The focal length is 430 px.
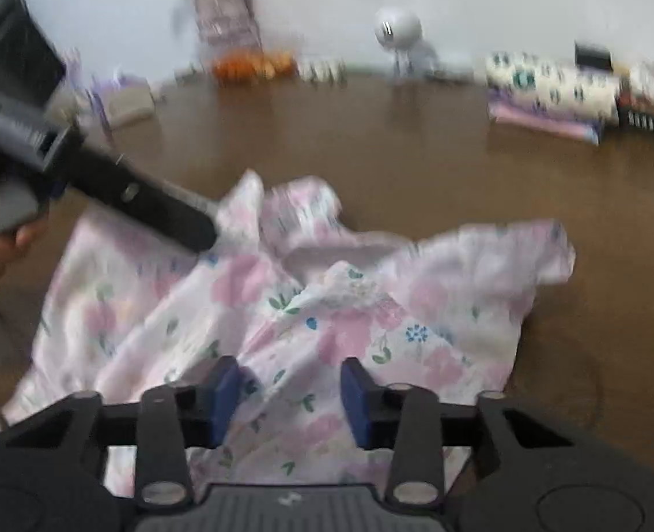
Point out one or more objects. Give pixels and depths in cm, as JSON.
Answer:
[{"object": "white figurine", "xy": [401, 38], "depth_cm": 63.6}]

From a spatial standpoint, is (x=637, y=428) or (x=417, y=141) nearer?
(x=637, y=428)

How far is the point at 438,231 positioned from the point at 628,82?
424mm

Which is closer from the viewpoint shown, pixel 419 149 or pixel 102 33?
pixel 419 149

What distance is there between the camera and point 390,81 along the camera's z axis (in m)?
0.701

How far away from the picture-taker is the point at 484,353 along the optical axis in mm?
170

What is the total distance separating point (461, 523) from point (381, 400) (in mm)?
47

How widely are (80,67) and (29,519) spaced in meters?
2.255

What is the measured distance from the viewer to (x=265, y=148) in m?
0.495

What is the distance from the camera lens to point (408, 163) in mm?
422

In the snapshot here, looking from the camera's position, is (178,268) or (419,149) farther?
(419,149)

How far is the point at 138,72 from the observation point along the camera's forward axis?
4.561ft

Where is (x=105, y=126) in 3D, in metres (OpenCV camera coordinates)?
(-0.417, -0.266, 0.706)

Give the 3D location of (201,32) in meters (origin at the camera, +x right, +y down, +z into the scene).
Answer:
(-0.290, -0.561, 0.887)

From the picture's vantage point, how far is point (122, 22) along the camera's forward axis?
129.1 centimetres

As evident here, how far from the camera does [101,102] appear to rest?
2.189 feet

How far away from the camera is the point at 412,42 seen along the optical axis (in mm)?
650

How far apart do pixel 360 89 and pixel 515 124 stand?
29.2cm
